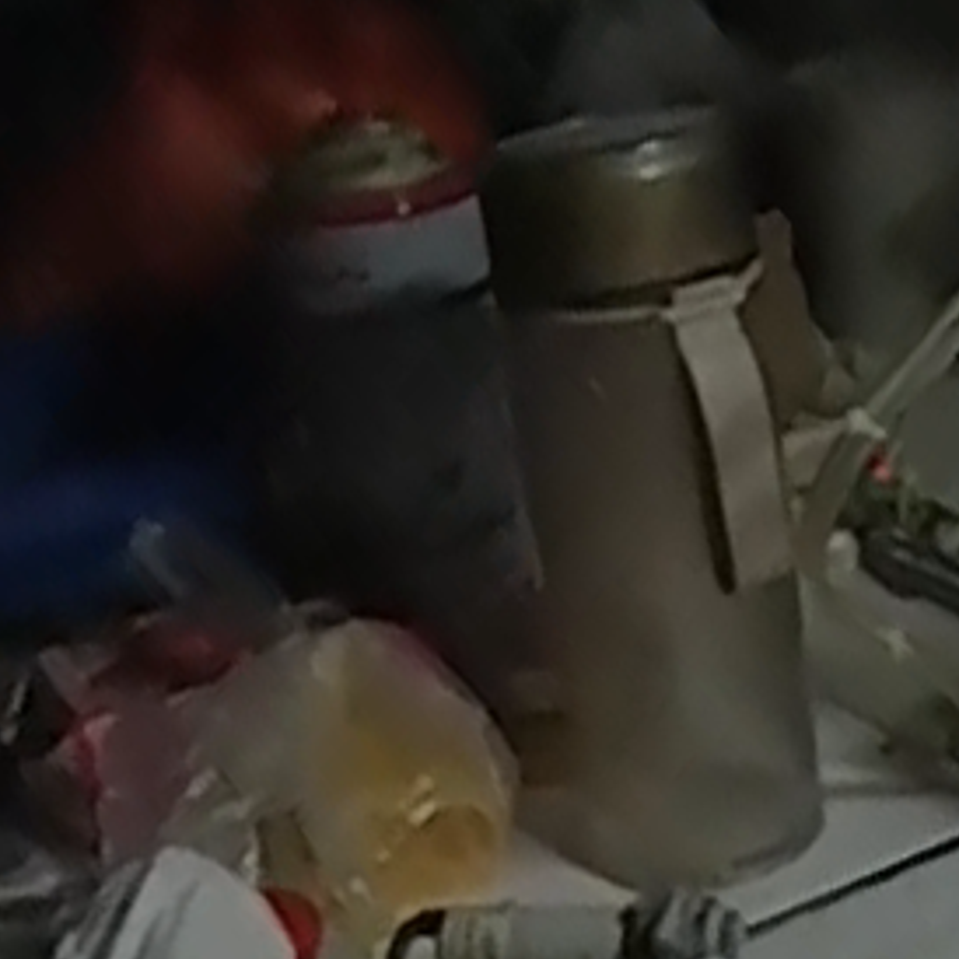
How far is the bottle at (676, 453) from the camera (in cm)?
55.8
